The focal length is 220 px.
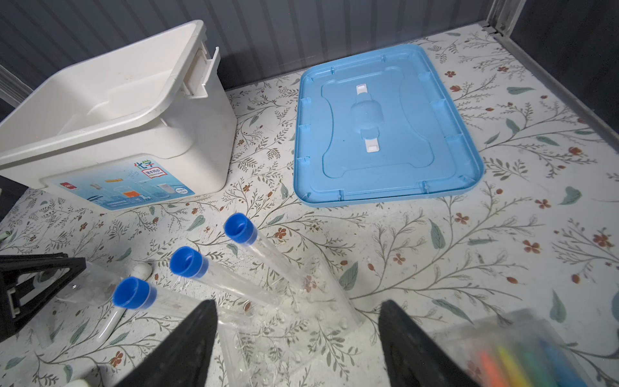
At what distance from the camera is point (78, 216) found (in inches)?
17.51

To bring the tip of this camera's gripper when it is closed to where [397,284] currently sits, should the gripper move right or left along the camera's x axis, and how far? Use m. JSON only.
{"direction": "right", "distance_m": 0.110}

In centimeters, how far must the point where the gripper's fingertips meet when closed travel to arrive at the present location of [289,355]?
17.6

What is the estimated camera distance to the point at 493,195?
260mm

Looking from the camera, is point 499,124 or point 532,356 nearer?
point 532,356

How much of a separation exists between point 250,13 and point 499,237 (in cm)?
56.7

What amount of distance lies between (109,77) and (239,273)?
1.422ft

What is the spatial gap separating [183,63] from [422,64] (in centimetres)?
40.8

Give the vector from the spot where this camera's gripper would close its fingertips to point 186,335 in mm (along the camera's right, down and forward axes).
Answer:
(-35, -5, -23)

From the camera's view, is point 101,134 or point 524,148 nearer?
point 101,134

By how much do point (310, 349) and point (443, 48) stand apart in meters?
0.54

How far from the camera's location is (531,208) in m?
0.24

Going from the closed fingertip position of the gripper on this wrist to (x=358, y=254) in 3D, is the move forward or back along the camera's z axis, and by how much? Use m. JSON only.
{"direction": "forward", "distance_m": 0.170}

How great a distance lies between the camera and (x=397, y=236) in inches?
10.36

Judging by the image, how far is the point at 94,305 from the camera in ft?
1.05

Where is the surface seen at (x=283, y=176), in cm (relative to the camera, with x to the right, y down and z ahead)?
(-2.4, -1.8, 36.1)

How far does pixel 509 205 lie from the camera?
0.817 ft

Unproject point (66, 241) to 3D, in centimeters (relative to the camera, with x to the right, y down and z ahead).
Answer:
(-44.2, 9.5, 41.4)

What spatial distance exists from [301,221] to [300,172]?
3.13 inches

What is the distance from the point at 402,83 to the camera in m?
0.40

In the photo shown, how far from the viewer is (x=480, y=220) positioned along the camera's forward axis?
249 millimetres

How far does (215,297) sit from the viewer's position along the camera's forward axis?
0.929ft

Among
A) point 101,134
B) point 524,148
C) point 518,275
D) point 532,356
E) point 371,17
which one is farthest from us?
point 371,17

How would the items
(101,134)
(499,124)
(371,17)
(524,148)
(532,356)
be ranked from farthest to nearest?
(371,17) > (499,124) > (524,148) > (101,134) > (532,356)

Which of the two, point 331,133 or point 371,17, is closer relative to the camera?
point 331,133

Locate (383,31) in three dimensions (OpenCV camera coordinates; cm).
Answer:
(19.6, -33.6, 49.5)

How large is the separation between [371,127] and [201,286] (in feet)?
1.12
